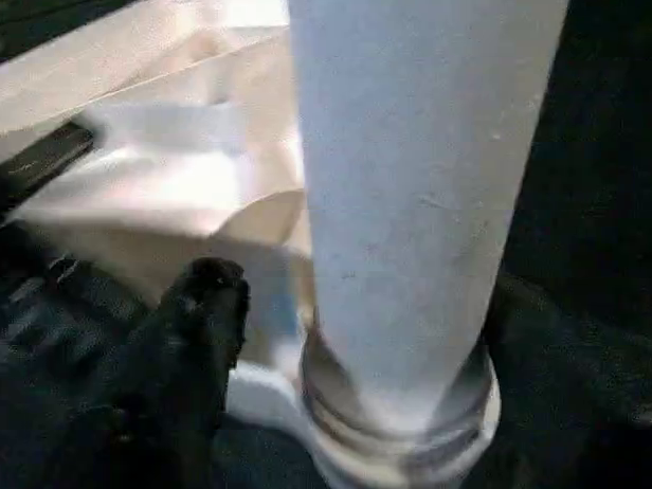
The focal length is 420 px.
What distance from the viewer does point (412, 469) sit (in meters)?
0.083

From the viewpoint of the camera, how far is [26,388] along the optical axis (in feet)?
0.551

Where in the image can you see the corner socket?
(399,439)

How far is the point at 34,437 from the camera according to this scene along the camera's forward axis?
15.4cm

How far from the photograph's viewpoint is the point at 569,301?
7.37 inches

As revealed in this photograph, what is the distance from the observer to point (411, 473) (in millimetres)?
83

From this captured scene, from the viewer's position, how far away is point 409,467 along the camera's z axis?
0.083 meters

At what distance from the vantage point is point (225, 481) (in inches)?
5.48
